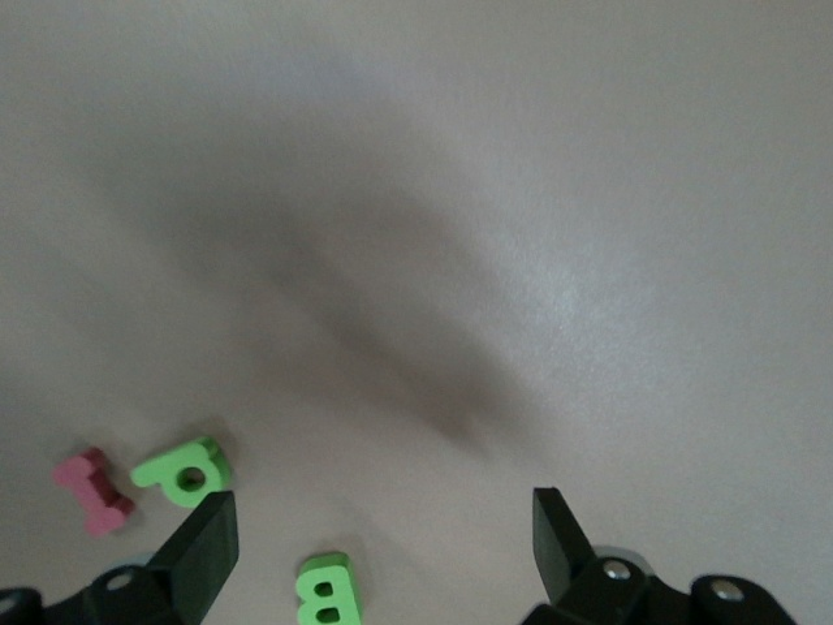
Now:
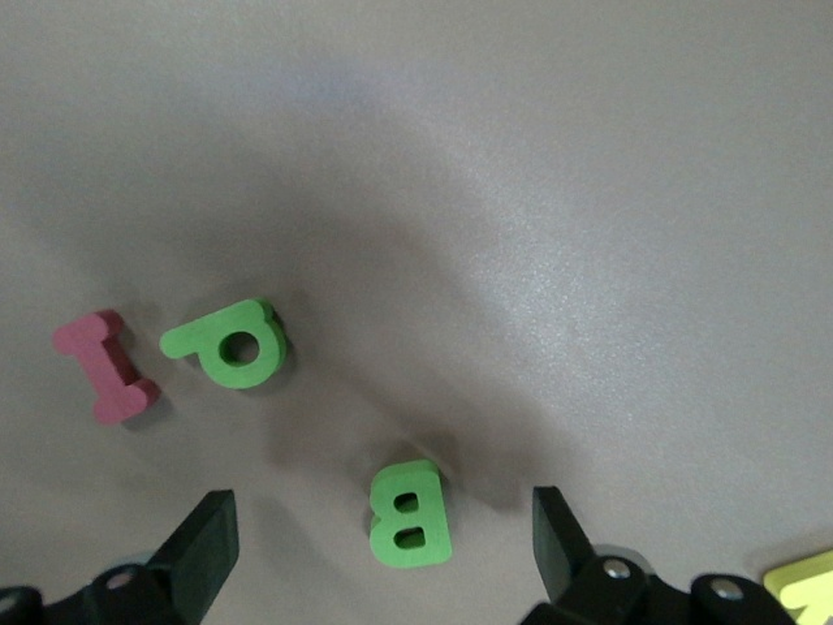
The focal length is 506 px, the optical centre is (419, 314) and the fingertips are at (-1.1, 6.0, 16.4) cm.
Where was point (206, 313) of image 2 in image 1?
[166, 449]
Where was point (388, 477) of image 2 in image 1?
[309, 570]
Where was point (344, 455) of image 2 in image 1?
[277, 550]
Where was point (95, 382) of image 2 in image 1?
[84, 505]
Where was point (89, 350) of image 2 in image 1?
[78, 483]
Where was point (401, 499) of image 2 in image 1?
[320, 586]
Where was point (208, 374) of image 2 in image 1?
[169, 497]
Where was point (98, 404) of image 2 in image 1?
[86, 520]
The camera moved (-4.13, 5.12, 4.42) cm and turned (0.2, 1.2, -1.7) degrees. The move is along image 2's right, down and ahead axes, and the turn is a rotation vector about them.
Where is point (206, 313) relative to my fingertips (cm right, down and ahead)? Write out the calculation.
In image 1: (166, 449)
Lens distortion: small
Without the rotation = (166, 449) rotated by (-0.2, -1.2, 1.7) degrees = (148, 445)
Shift in y = 445 - 313 = 132 px
Pixels from centre = 445 - 314 = 131 px
Depth = (focal length · move down - pixels from centre · move ahead) / shift = (506 · 5.12 - 131 · 4.42) / 132 = (2590.72 - 579.02) / 132 = 2011.7 / 132 = 15.2 cm
Right of the camera = (x - centre x) · depth / focal length = (206 - 419) · 15.2 / 506 = -6.4 cm
Down from the camera = (y - centre y) · depth / focal length = (313 - 314) · 15.2 / 506 = 0.0 cm
Offset = (right, down, depth) - fingertips = (-6.4, 0.0, 15.2) - (-1.1, 6.0, 16.4) = (-5.3, -6.0, -1.2) cm
Between the fingers? no
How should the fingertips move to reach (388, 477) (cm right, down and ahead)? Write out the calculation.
In image 1: (309, 570)
Lens distortion: small
Without the rotation = (309, 570) rotated by (-0.2, -1.2, 1.7) degrees = (290, 570)
Shift in x = 290 - 388 = -98 px
Pixels from centre = 290 - 419 = -129 px
Depth = (focal length · move right - pixels from centre · move ahead) / shift = (506 · (-4.13) - (-129) · 4.42) / (-98) = (-2089.78 - (-570.18)) / (-98) = -1519.6 / (-98) = 15.5 cm
Right of the camera = (x - centre x) · depth / focal length = (388 - 419) · 15.5 / 506 = -0.9 cm
Down from the camera = (y - centre y) · depth / focal length = (477 - 314) · 15.5 / 506 = 5.0 cm
Offset = (right, down, depth) - fingertips = (-0.9, 5.0, 15.5) - (-1.1, 6.0, 16.4) = (0.2, -1.0, -0.9) cm
Between the fingers? maybe
